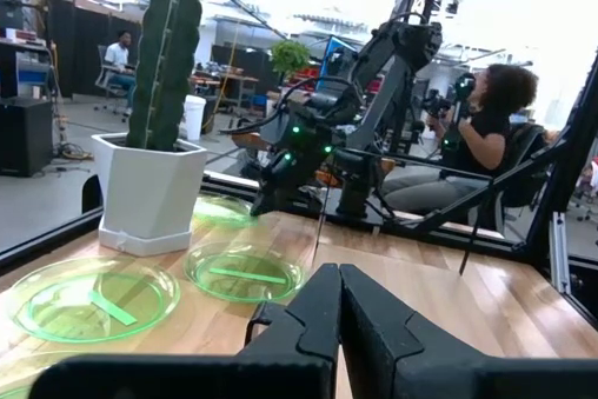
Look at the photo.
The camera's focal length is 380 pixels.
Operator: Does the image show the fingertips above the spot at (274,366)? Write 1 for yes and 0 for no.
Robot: 1
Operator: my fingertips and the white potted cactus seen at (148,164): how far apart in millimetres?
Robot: roughly 419 millimeters
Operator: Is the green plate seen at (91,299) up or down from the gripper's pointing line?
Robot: down
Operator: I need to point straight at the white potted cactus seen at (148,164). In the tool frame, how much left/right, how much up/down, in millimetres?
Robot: left: 206 millimeters / down: 44 millimeters
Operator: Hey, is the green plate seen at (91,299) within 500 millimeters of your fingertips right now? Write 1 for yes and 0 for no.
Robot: 1
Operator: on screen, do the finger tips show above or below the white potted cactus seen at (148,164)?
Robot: below
